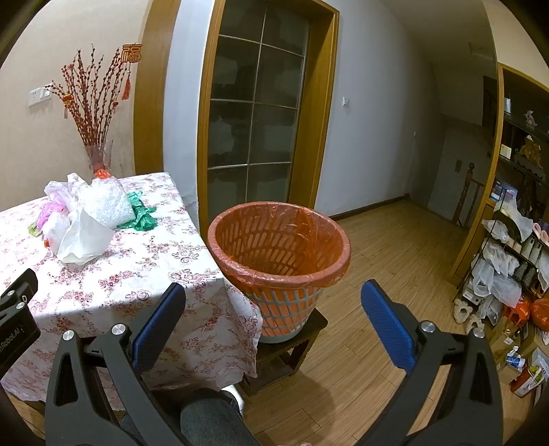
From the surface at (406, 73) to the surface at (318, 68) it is 5.8 ft.
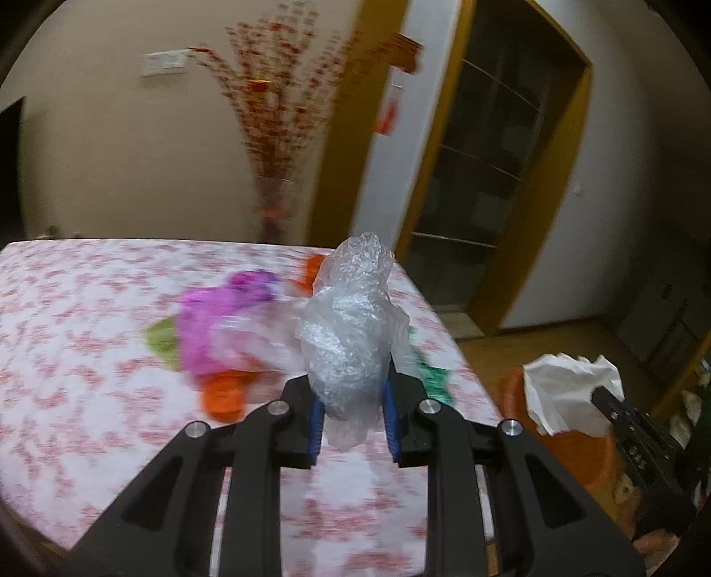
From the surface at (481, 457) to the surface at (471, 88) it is 5.1 ft.
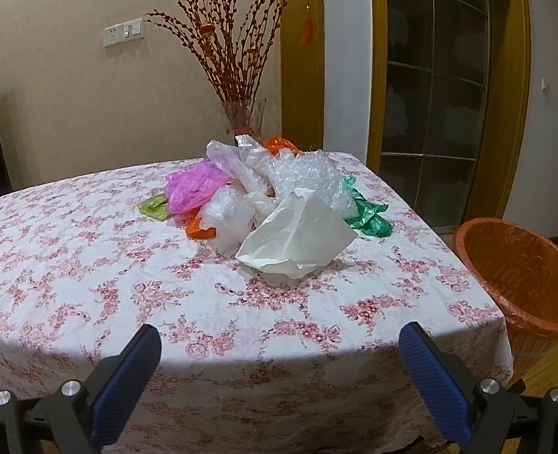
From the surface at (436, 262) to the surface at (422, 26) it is 4.9 ft.
